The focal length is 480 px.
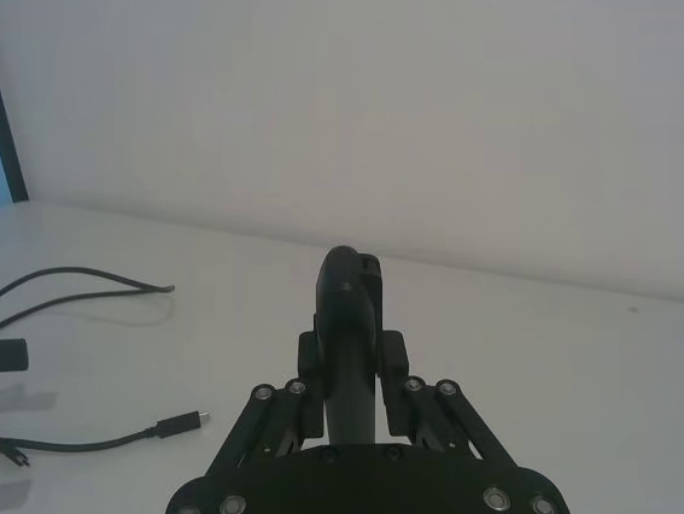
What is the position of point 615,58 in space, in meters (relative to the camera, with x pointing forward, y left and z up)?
(0.509, -0.296, 0.215)

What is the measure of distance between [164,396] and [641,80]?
587mm

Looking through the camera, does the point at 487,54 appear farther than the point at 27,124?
No

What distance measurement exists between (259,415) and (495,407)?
0.348 m

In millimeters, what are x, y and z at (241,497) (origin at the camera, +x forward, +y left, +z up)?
(103, 22, -52)

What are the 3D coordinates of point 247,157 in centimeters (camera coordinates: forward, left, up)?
(67.3, 13.5, 14.3)

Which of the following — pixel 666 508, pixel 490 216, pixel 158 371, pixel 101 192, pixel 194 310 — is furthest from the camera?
pixel 101 192

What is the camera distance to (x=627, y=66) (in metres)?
0.511

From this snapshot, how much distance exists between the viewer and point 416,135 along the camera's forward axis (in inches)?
23.70

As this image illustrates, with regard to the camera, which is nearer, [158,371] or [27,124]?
[158,371]

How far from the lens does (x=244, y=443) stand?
0.422 feet

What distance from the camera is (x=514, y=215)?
0.623m

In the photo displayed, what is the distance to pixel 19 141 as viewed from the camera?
2.485 feet

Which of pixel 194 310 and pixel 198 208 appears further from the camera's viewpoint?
pixel 198 208

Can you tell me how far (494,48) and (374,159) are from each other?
19.4 cm

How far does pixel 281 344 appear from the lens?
19.32 inches

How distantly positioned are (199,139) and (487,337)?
1.554 feet

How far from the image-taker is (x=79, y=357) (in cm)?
45.9

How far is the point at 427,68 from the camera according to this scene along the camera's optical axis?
55.9 centimetres

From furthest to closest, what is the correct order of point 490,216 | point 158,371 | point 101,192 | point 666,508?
point 101,192
point 490,216
point 158,371
point 666,508

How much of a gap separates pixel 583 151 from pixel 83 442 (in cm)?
59.7

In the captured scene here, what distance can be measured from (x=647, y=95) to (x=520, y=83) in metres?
0.134

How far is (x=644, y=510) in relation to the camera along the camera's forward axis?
0.360 metres
